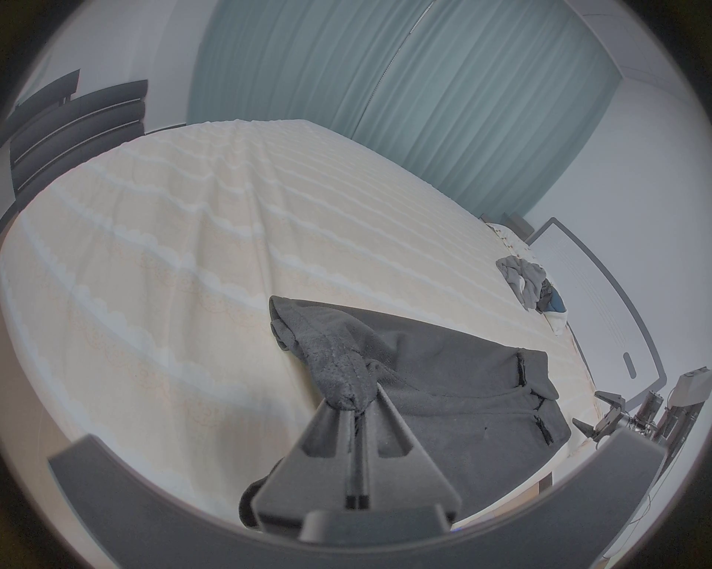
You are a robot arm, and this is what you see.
Q1. How far away does the surface at (381, 228) sit from the point where this was shot in centimeters? No need to be exact. Tell me briefly.
A1. That's 35 centimetres.

Q2. please estimate depth for the surface at (357, 167)
Measure in centimeters. No need to be exact. Tell me briefly.
A2. It's roughly 57 centimetres from the lens.

Q3. What depth does the camera see the surface at (270, 252) at in centimeters? No need to be exact. Tell me briefly.
A3. Looks like 19 centimetres.

Q4. How far is the surface at (388, 152) from where the picture was taken in centimeters? No need to be exact. Tell me briefly.
A4. Close to 125 centimetres.

Q5. am i right that the surface at (442, 245) is further from camera than the surface at (275, 155)
Return a boolean.
A5. True

